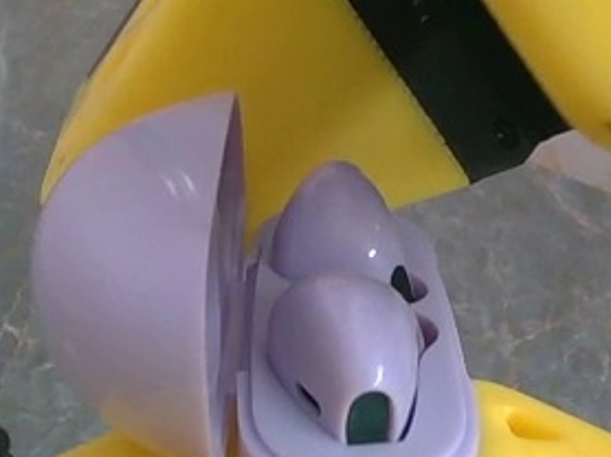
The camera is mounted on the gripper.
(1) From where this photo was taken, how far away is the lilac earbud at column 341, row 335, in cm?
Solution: 6.8 centimetres, roughly.
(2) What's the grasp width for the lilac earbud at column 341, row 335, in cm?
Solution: I'd say 1.3 centimetres.
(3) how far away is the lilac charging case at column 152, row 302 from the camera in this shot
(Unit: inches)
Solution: The depth is 2.4 inches.
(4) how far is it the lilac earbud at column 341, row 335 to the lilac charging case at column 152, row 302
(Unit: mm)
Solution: 16 millimetres or so.
